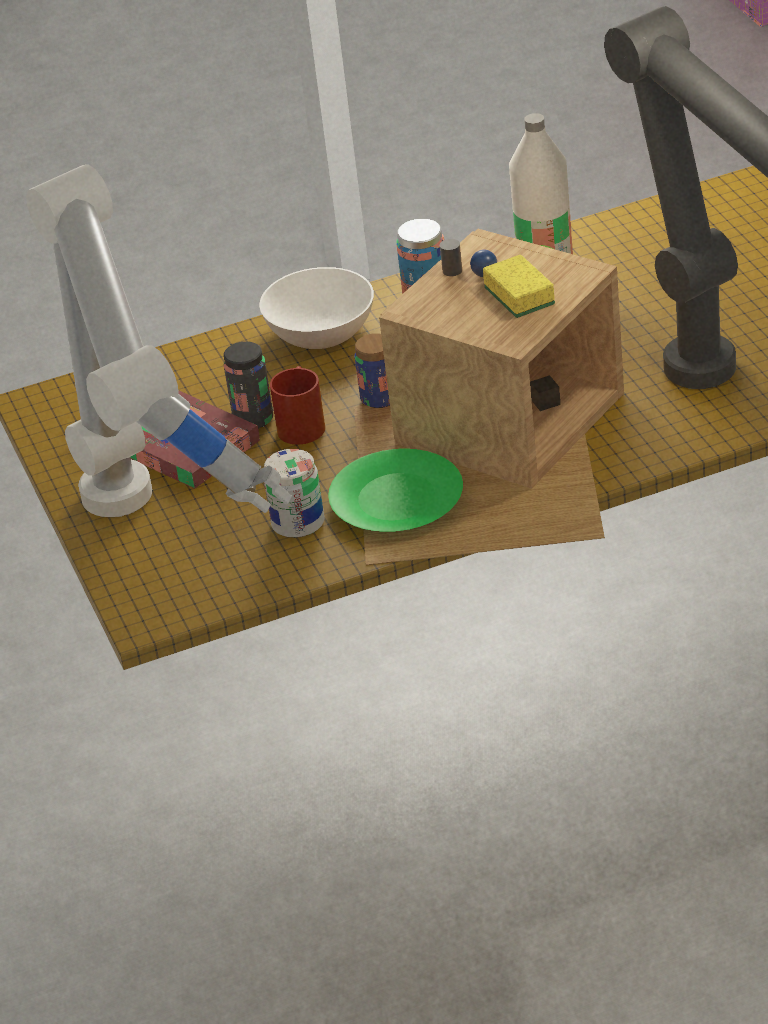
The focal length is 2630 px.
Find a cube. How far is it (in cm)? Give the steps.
Position in the image: (545, 393)
Opposite edges: (540, 378), (549, 407)
Size in the image = √((549 − 540)² + (407 − 378)²) = 30 px
Real size ≈ 4.6 cm
Depth = focal length × real size ÷ size in the image = 2630 × 4.6 ÷ 30 = 403.3 cm
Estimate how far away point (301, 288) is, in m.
4.17
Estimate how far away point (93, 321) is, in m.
3.35
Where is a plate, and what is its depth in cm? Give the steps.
Position in the image: (395, 490)
Opposite edges: (328, 495), (462, 484)
Size in the image = √((462 − 328)² + (495 − 484)²) = 134 px
Real size ≈ 19.4 cm
Depth = focal length × real size ÷ size in the image = 2630 × 19.4 ÷ 134 = 380.8 cm
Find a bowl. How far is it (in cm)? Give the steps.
Position in the image: (317, 306)
Opposite edges: (260, 308), (370, 308)
Size in the image = 370 − 260 = 110 px
Real size ≈ 17.2 cm
Depth = focal length × real size ÷ size in the image = 2630 × 17.2 ÷ 110 = 411.2 cm
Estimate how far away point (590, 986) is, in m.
3.91
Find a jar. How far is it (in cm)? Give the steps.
Position in the image: (248, 383)
Opposite edges: (241, 342), (253, 423)
Size in the image = √((253 − 241)² + (423 − 342)²) = 82 px
Real size ≈ 12.4 cm
Depth = focal length × real size ÷ size in the image = 2630 × 12.4 ÷ 82 = 397.7 cm
